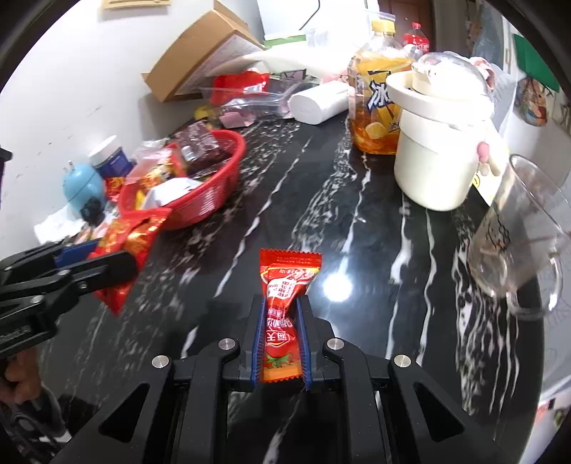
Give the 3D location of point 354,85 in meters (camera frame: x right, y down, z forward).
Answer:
(0.093, -0.198, 0.212)

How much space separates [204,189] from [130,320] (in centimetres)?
15.8

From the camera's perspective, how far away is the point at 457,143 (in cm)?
12.4

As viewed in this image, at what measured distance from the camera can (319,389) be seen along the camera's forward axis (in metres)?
0.065

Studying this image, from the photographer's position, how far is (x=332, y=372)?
6.7 cm

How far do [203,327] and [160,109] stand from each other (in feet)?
1.936

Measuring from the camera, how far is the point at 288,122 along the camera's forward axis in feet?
1.259

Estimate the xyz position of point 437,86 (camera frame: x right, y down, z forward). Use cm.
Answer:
(12.3, -12.4, 10.5)

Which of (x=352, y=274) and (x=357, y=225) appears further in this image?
(x=357, y=225)

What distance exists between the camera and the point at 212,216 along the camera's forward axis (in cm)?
25.0

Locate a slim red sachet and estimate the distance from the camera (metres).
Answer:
[282,314], 0.110 metres

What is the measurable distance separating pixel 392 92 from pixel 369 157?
0.143 meters

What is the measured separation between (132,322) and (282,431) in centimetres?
17.6

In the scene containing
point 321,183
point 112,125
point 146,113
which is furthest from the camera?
point 146,113

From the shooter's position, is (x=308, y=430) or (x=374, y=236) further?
(x=374, y=236)

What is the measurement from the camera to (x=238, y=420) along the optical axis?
119 mm

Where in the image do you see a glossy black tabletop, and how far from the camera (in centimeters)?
[357, 221], 21.0 centimeters

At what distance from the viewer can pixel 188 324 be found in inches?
6.80

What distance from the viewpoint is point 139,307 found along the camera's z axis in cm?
18.9
